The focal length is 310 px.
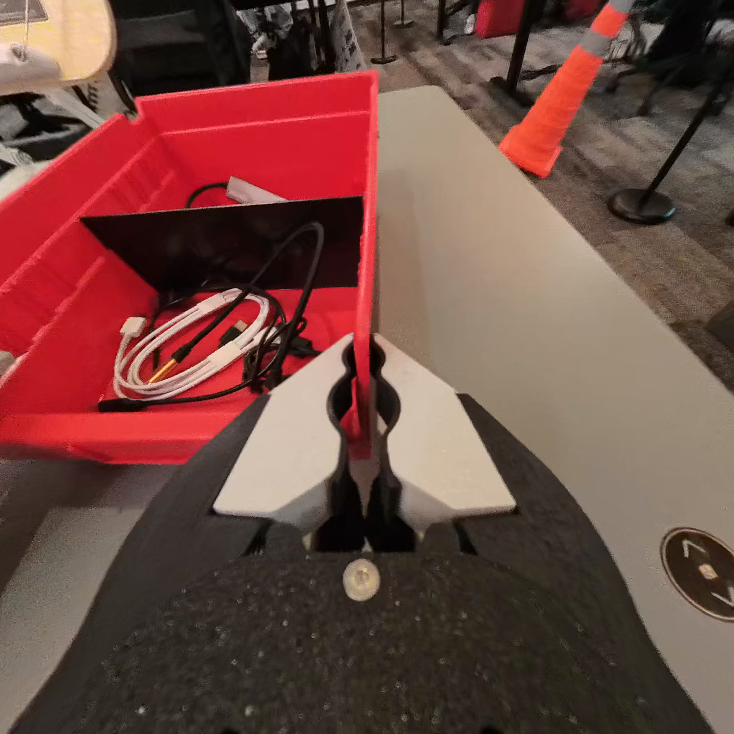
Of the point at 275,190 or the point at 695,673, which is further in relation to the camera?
the point at 275,190

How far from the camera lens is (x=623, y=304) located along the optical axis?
0.227 meters

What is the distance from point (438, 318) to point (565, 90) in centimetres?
180.9

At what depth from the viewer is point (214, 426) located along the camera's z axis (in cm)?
13.6

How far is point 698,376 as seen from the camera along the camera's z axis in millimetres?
190

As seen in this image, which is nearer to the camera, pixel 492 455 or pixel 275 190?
pixel 492 455

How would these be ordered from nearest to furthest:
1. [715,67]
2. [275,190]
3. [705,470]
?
[705,470], [275,190], [715,67]

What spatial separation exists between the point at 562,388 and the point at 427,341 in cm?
9.1

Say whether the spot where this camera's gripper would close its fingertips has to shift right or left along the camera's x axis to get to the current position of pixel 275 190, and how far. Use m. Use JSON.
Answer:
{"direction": "left", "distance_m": 0.095}

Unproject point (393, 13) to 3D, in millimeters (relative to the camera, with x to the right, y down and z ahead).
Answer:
(347, -4622, 4023)

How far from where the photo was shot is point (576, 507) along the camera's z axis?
64 millimetres

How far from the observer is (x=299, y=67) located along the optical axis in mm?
1714

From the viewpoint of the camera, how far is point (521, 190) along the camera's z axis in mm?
322

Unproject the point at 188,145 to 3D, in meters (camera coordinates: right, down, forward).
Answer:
(-0.167, -0.208, 0.289)

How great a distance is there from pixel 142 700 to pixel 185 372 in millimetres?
197

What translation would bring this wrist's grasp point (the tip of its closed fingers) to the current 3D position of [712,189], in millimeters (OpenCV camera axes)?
(1570, -793, 1247)

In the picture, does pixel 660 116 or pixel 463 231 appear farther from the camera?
pixel 660 116

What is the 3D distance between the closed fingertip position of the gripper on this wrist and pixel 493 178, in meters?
0.304

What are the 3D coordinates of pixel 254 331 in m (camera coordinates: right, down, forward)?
(-0.081, -0.026, 0.223)

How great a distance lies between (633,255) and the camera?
1.210 m

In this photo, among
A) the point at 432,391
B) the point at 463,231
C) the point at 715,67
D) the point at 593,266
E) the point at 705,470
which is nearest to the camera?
the point at 432,391

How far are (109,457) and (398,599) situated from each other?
0.567 feet

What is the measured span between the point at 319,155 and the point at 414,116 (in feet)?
0.855

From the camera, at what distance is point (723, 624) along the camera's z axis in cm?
12.8

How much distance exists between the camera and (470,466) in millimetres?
73

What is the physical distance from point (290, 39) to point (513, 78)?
1.516m

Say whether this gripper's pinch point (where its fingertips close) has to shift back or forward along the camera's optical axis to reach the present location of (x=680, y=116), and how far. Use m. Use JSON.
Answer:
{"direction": "forward", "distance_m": 1.662}
